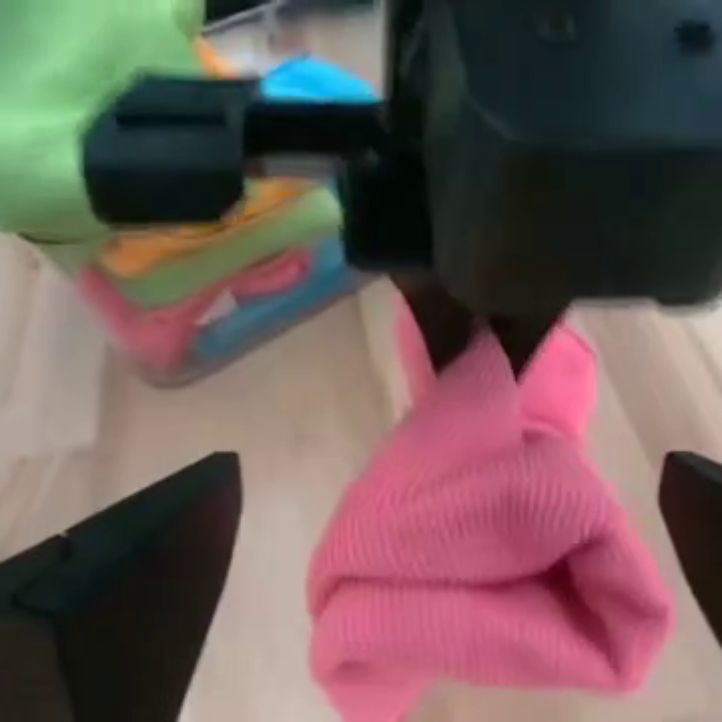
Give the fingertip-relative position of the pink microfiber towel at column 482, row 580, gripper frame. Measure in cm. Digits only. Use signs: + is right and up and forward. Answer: (0.8, -4.2, 2.5)
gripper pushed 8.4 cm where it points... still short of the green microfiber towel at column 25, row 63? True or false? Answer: True.
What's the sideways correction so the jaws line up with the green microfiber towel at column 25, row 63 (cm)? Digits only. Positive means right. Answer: -16.7
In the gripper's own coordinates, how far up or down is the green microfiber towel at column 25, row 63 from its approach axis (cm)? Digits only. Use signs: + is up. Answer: 7.9
